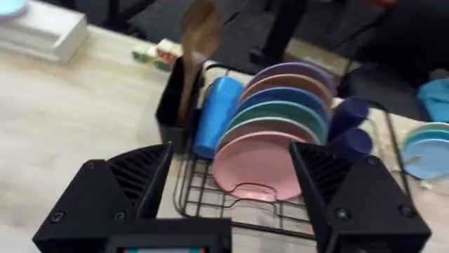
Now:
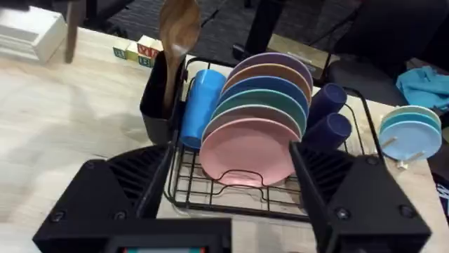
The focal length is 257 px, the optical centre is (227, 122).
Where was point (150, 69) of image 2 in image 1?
[168, 74]
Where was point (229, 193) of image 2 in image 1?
[241, 207]
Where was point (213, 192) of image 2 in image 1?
[225, 205]
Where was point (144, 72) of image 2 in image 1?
[162, 76]
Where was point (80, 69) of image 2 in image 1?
[99, 72]
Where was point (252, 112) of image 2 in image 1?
[269, 125]
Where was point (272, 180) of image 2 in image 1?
[286, 195]
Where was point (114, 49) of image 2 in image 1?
[133, 52]
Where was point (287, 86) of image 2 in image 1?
[307, 97]
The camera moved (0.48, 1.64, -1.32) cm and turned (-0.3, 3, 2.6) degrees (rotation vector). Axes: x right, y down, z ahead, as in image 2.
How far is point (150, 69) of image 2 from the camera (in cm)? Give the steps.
Match in image 1: (168, 74)
Lens distortion: small
With the camera's turn undone = (168, 74) rotated by (0.3, -3, -2.6) degrees = (151, 75)
Disparity in y = 75 - 69 = 6 px, too small to triangulate
Depth by eye: about 61.3 cm
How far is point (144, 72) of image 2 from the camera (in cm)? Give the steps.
Match in image 1: (162, 76)
Lens distortion: small
With the camera's turn undone = (162, 76) rotated by (0.3, -3, -2.6) degrees = (145, 77)
Disparity in y = 77 - 72 = 5 px, too small to triangulate
Depth by eye: about 60.5 cm
